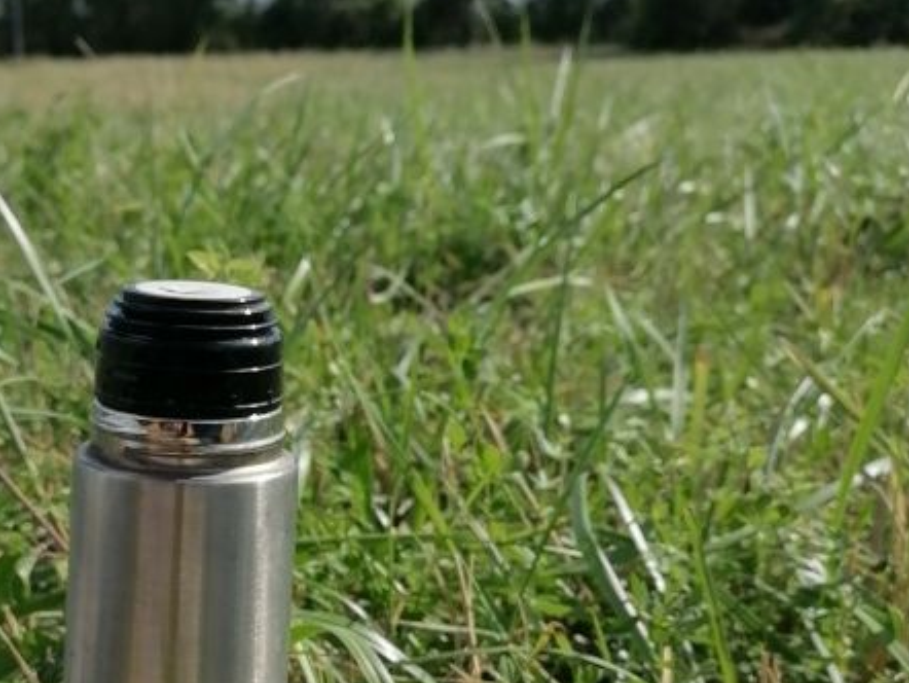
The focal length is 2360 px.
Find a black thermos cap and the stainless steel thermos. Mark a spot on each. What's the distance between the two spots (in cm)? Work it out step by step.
Black thermos cap: pixel (190, 352), depth ≈ 64.3 cm
Stainless steel thermos: pixel (179, 649), depth ≈ 67.8 cm
Offset in the image plane ≈ 8.1 cm
Depth offset = 67.8 - 64.3 = 3.5 cm
Total distance = sqrt(offset in the image plane^2 + depth offset^2) = sqrt(8.1^2 + 3.5^2) = 8.8 cm
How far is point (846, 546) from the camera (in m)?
0.901
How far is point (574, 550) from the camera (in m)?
0.903
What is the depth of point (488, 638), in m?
0.840
